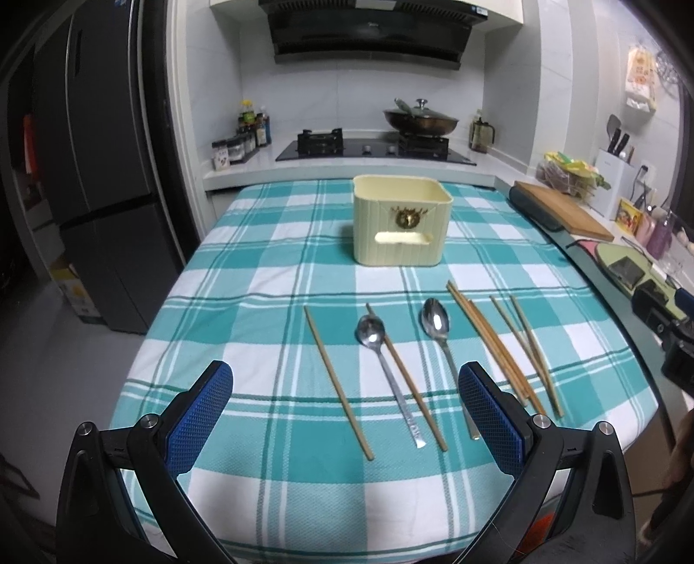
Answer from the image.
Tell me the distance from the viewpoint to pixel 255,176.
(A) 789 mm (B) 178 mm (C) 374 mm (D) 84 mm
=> (A) 789 mm
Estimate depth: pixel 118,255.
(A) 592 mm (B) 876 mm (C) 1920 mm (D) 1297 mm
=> (B) 876 mm
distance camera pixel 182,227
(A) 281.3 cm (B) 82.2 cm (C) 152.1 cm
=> (B) 82.2 cm
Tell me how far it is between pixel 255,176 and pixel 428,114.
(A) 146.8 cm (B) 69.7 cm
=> (B) 69.7 cm
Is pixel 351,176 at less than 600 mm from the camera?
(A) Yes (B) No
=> (B) No
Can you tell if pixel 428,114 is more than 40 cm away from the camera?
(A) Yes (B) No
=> (A) Yes
